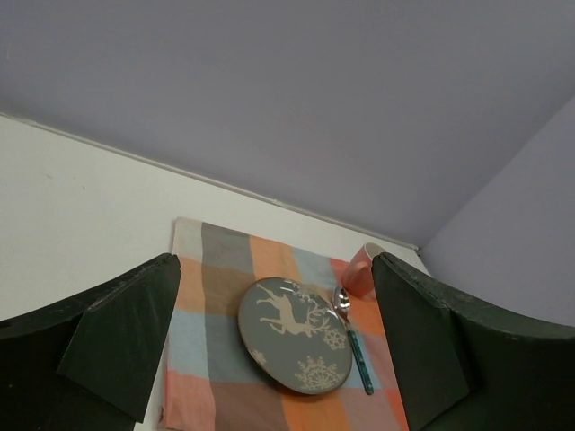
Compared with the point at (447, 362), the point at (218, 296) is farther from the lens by 18.6 in.
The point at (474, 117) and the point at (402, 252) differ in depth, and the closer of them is the point at (474, 117).
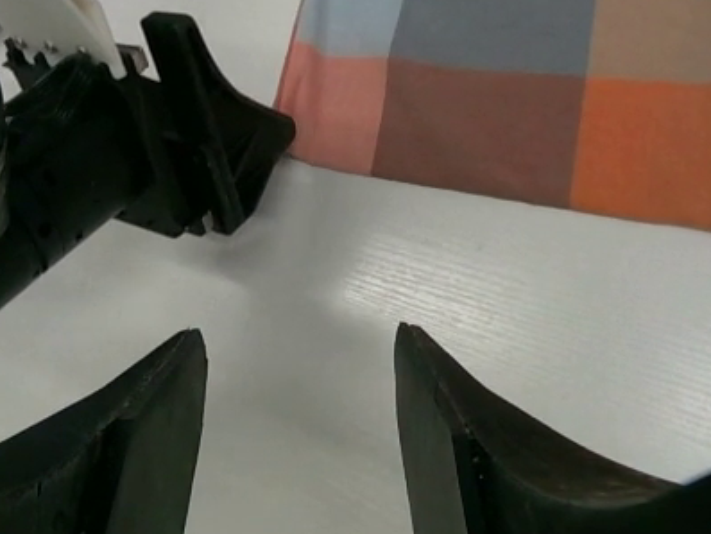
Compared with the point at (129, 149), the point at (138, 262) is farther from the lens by 5.1 in.
